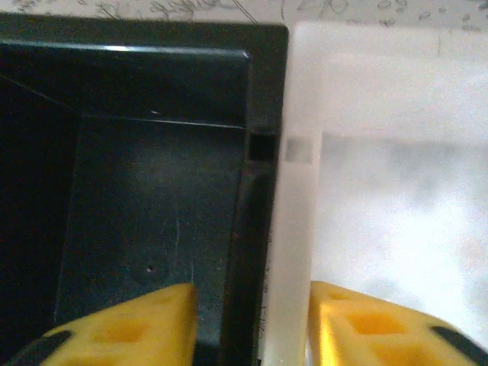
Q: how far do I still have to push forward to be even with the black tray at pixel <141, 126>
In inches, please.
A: 3.5
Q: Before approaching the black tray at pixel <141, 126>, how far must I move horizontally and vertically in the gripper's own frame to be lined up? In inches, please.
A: 2.2 left, 1.2 up
